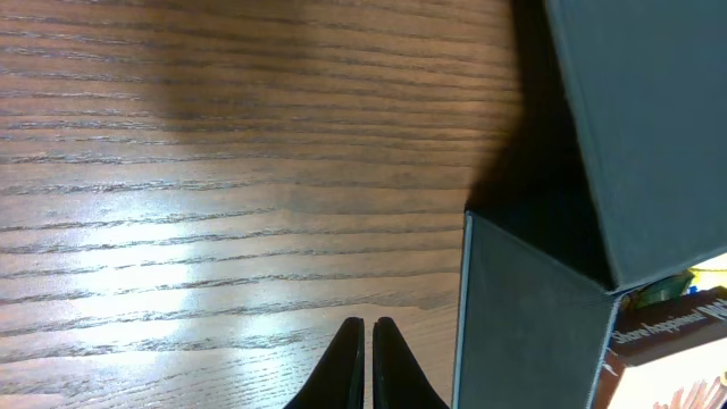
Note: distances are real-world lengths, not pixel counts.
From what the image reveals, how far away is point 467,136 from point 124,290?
0.158 m

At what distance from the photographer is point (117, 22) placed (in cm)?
11.1

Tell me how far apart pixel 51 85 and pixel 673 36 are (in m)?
0.210

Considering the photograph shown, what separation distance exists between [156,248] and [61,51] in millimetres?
70

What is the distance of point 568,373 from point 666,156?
90 millimetres

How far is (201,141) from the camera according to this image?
0.131 m

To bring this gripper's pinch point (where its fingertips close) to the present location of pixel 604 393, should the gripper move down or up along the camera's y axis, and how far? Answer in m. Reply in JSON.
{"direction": "down", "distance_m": 0.036}

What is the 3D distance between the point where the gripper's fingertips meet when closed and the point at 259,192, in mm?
76

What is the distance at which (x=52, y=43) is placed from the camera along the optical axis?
0.351ft

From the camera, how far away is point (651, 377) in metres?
0.133

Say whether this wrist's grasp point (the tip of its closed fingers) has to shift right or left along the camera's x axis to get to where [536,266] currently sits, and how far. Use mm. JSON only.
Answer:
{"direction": "right", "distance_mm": 72}

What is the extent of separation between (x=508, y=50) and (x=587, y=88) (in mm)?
55

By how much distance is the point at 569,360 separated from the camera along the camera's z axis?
0.145m

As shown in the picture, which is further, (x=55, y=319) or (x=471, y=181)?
(x=471, y=181)

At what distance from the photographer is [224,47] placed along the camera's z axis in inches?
4.87

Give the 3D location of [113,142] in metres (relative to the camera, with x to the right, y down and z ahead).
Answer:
(-0.084, -0.021, 0.121)

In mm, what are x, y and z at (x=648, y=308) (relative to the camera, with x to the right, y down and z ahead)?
(117, 43, 152)

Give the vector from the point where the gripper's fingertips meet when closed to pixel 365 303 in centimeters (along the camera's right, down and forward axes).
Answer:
(0.1, 1.6, 9.1)

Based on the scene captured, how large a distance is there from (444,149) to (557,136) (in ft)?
0.232

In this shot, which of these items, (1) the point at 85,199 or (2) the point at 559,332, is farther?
(2) the point at 559,332

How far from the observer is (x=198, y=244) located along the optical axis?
144mm

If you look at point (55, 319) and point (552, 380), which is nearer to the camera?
point (55, 319)

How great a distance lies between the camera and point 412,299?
0.198m

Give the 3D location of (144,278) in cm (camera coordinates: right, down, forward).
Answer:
(-8.5, 2.8, 14.1)

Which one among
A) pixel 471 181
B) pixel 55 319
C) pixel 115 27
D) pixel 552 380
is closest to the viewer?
pixel 115 27

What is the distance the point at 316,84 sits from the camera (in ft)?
0.458

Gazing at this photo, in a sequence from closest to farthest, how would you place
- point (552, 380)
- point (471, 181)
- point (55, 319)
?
point (55, 319)
point (552, 380)
point (471, 181)
